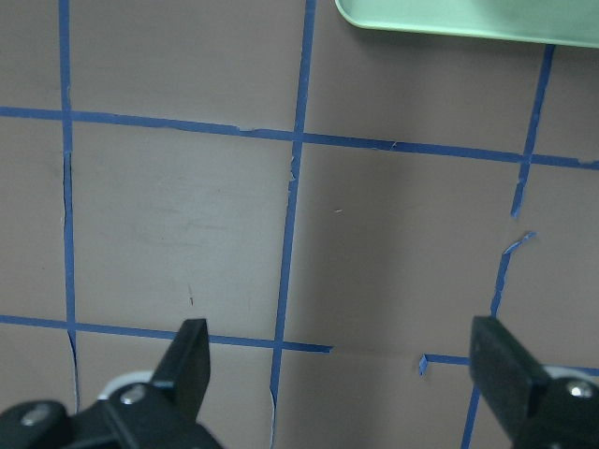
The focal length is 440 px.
Question: What lateral offset do the fingertips have to make up to be aligned with the mint-green rectangular tray at x=566, y=22 (mm)? Use signs: + is right.
Answer: 234

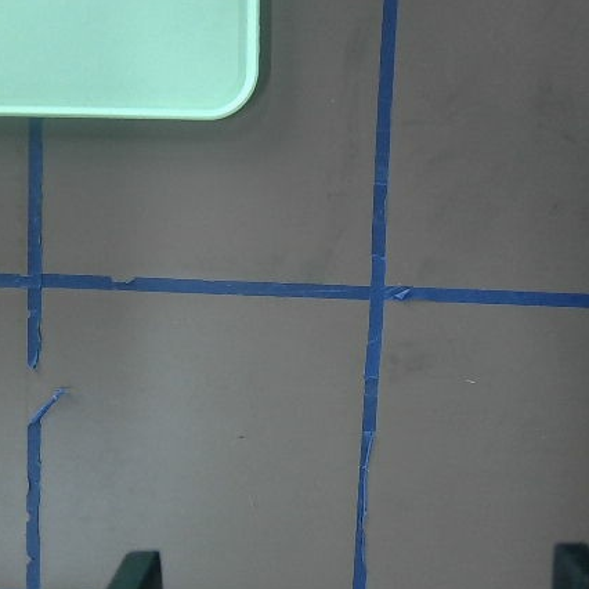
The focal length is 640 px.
Question: What lateral offset do the fingertips have to make up to be aligned with the mint-green rectangular tray at x=162, y=58 (mm)? Count right as positive.
Answer: -113

